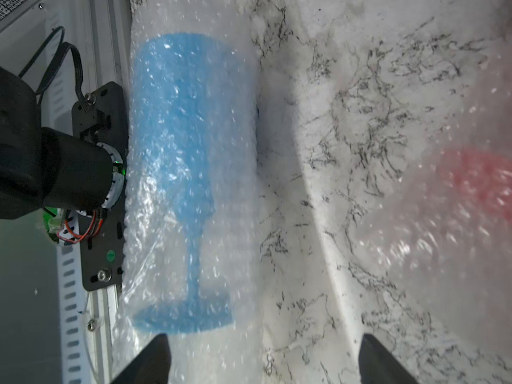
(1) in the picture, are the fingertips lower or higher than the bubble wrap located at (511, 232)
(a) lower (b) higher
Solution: (a)
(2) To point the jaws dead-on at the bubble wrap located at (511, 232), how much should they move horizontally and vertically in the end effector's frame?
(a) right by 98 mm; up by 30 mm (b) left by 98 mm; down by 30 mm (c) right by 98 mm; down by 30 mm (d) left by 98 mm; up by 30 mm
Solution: (a)
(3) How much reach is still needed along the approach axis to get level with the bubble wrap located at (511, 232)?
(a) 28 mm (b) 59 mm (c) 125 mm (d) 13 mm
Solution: (a)
